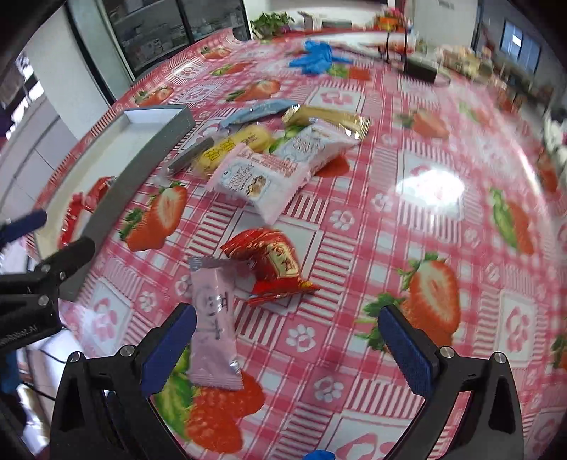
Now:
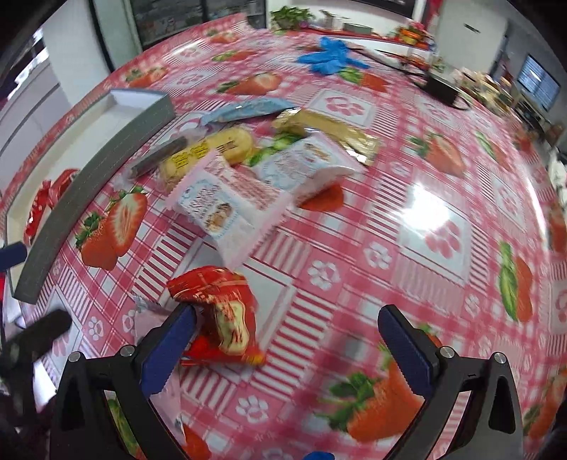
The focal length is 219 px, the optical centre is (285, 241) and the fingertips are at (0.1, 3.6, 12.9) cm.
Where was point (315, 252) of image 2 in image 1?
[333, 205]
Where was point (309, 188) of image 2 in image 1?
[320, 159]
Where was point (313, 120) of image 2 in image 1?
[313, 112]
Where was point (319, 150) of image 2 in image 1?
[323, 132]
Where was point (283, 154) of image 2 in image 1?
[296, 138]
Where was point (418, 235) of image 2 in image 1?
[413, 185]
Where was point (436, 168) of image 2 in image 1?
[422, 136]
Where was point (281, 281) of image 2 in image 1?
[311, 228]
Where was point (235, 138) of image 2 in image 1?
[255, 133]
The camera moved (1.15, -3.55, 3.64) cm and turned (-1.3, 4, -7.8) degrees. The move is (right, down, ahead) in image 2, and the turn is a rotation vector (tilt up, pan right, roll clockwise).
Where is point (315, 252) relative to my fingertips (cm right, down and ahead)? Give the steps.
In image 1: (333, 205)
Lens distortion: small
Corrected for the turn = (333, 205) rotated by (1.3, -4, 7.8) degrees = (322, 206)
Parallax in y = 206 - 252 = -46 px
Pixels from centre = 206 - 241 = -35 px
Depth = (focal length × move down - pixels from centre × move ahead) / parallax = (219 × (-3.55) - (-35) × 3.64) / (-46) = (-777.45 - (-127.4)) / (-46) = -650.05 / (-46) = 14.1 cm
Right of the camera = (x - centre x) × depth / focal length = (315 - 285) × 14.1 / 219 = 1.9 cm
Down from the camera = (y - centre y) × depth / focal length = (252 - 241) × 14.1 / 219 = 0.7 cm
From the fingertips = (right, down, depth) - fingertips = (1.9, 0.7, 14.1) - (0.1, 3.6, 12.9) = (1.8, -2.9, 1.2) cm
Between the fingers? no
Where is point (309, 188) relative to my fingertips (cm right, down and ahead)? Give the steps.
In image 1: (320, 159)
Lens distortion: too large to triangulate
Depth ≈ 13.9 cm
Right of the camera ≈ 1.6 cm
Down from the camera ≈ -3.5 cm
From the fingertips = (right, down, depth) - fingertips = (1.6, -3.5, 13.9) - (0.1, 3.6, 12.9) = (1.5, -7.1, 1.0) cm
Between the fingers? no
